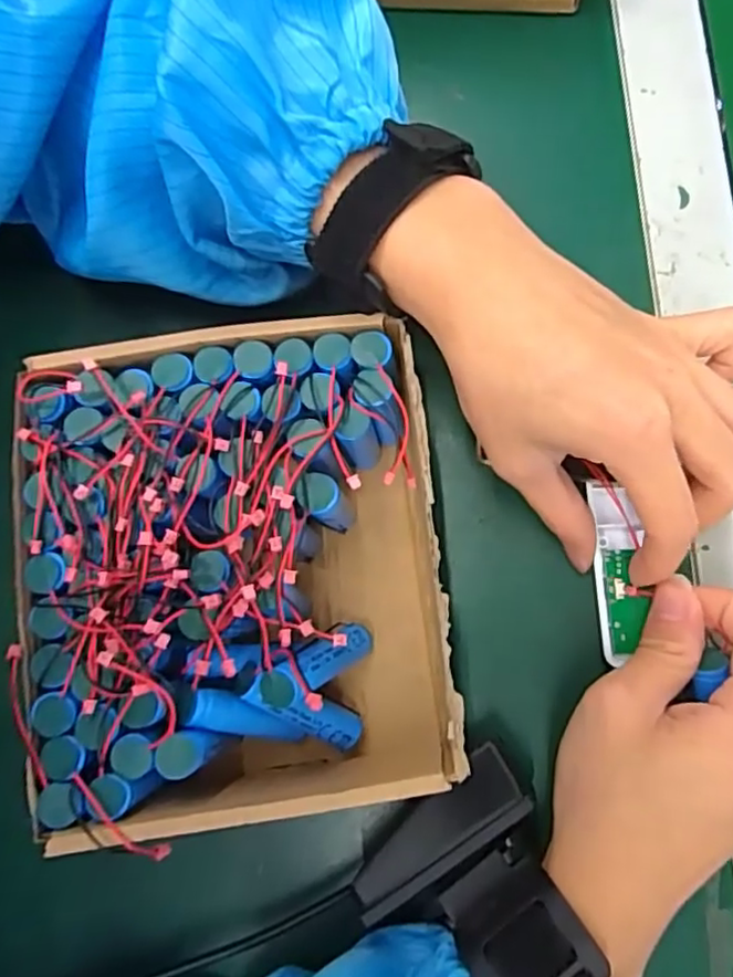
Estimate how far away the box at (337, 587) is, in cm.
25.3
